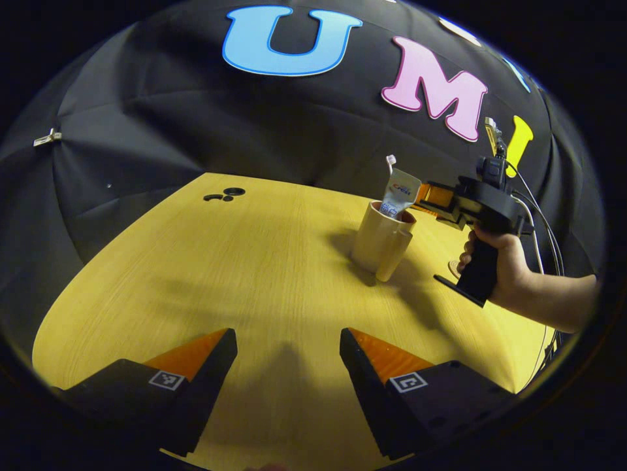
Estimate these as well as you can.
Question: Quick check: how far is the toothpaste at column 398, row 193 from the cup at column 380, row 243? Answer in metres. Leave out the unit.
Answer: 0.084

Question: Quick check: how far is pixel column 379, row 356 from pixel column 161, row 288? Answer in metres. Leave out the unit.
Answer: 0.234

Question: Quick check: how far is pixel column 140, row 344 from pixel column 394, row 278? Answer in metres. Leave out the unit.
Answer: 0.353

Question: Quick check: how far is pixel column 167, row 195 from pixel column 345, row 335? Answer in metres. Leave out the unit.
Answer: 0.625

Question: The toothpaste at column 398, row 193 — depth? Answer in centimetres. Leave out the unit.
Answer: 26.9

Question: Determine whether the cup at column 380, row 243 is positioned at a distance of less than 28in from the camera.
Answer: yep

